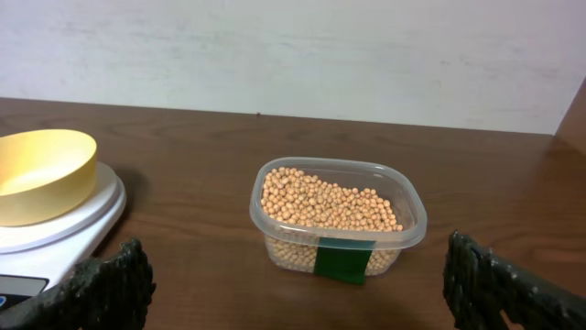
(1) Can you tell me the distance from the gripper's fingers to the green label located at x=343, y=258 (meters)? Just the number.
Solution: 0.180
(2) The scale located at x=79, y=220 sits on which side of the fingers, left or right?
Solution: left
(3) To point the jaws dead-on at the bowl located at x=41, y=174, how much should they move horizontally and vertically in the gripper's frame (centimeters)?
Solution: left: 27.4 and down: 7.4
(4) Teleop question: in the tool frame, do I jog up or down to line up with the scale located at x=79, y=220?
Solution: down
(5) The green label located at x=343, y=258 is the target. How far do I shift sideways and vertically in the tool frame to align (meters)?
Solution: right: 0.046 and down: 0.113
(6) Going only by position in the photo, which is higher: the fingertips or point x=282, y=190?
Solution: point x=282, y=190
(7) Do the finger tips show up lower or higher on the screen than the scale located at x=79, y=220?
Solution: lower
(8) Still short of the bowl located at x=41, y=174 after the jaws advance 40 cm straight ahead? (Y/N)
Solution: N
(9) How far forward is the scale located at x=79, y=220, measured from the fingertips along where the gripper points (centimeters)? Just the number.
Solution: 15.9
